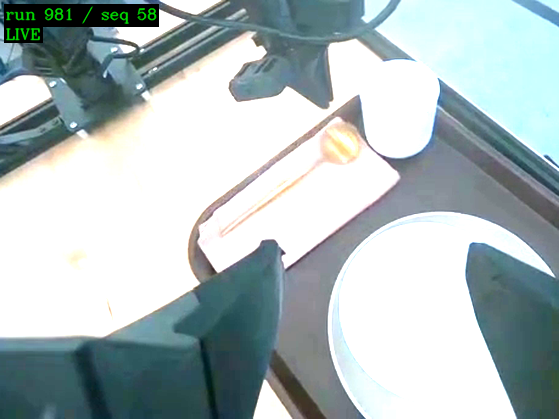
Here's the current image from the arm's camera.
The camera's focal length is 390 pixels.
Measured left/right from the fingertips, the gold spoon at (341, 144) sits 0.3 centimeters left.
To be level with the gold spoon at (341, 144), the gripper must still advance 39.7 centimeters.
